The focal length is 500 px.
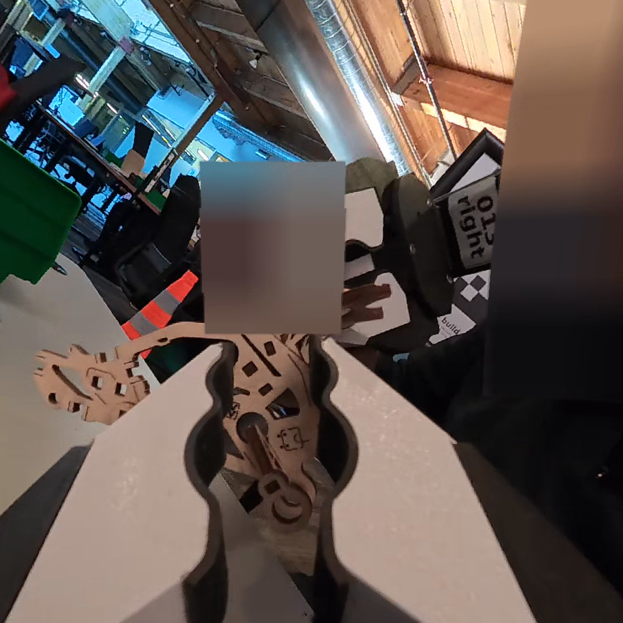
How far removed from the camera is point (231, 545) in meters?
0.307

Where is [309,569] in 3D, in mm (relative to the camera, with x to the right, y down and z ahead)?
(-1, 259, 461)

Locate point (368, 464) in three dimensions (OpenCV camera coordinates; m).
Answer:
(0.010, 0.028, 0.086)

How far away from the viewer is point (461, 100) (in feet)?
15.807

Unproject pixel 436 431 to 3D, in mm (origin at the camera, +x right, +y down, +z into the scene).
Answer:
(24, 24, 97)

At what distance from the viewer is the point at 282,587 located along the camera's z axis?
310 millimetres

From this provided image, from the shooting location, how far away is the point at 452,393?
0.486m

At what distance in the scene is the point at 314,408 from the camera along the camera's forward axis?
14.2 cm

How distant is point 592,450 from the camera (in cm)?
33.6

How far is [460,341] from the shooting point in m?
0.506

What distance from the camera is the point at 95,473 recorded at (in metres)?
0.081

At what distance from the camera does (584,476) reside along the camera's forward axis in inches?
12.76
